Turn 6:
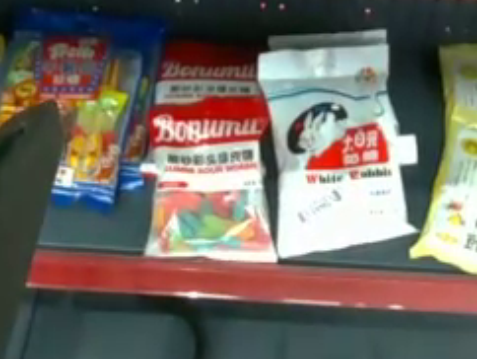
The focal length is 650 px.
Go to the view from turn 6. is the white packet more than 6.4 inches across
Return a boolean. false
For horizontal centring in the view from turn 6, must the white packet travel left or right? left
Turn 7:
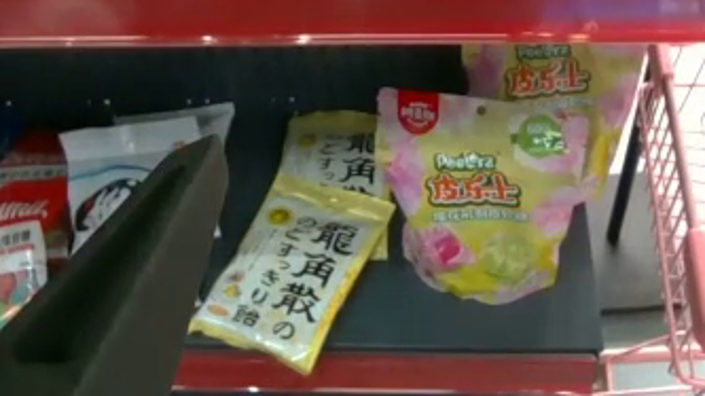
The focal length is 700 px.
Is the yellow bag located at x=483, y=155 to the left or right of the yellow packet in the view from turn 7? right
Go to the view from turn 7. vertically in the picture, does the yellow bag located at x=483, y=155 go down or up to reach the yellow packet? down
